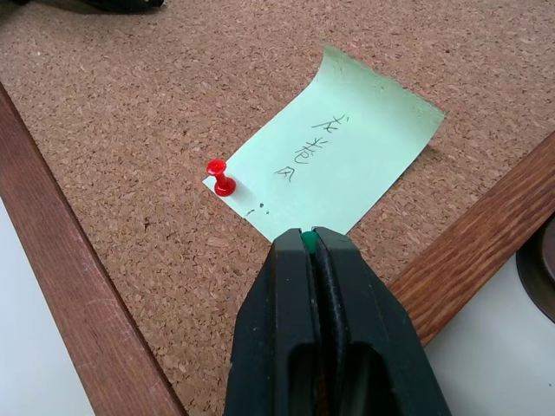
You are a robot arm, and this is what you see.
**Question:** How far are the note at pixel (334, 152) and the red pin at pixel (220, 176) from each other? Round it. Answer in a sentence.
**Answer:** The 3D distance between the note at pixel (334, 152) and the red pin at pixel (220, 176) comes to 0.04m.

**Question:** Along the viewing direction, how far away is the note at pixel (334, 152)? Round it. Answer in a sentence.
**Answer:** The note at pixel (334, 152) lies at roughly 0.12m from the camera.

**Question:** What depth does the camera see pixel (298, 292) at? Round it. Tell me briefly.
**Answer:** The distance between the lens and pixel (298, 292) is 0.07m.

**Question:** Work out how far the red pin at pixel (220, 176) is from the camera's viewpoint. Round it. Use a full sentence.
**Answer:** The distance from the camera to the red pin at pixel (220, 176) comes out to 0.11m.

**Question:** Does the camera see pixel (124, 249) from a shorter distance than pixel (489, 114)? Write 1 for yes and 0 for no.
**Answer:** 1

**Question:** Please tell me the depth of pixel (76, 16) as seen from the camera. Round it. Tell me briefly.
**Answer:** The camera sees pixel (76, 16) at a depth of 0.18m.

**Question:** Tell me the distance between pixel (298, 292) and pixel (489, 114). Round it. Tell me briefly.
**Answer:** The 3D distance between pixel (298, 292) and pixel (489, 114) comes to 0.11m.

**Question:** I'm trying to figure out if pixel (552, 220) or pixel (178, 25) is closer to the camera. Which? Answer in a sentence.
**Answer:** Between pixel (178, 25) and pixel (552, 220), the nearer to the camera turns out to be pixel (552, 220).

